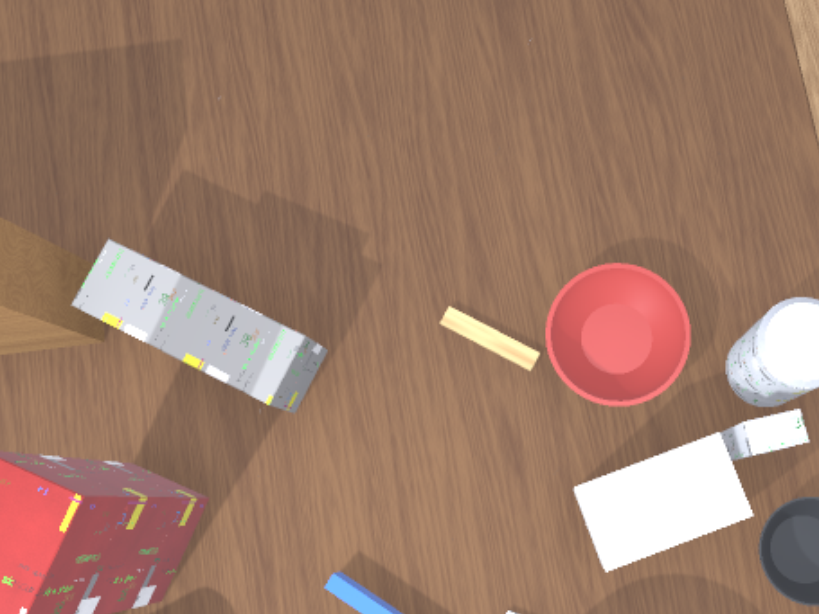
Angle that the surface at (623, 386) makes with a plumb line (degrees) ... 48°
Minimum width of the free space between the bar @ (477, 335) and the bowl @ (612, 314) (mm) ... 16 millimeters
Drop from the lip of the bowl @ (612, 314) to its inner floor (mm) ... 21 millimeters
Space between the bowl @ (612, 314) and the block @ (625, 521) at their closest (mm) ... 37 millimeters
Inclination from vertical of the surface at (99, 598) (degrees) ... 0°
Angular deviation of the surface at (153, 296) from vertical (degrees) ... 90°
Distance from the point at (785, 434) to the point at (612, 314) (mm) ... 176 millimeters
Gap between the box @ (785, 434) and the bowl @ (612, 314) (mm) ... 45 millimeters
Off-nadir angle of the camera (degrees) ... 13°
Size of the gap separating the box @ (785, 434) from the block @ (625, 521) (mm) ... 8 millimeters
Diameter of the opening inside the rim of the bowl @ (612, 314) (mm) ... 91 millimeters
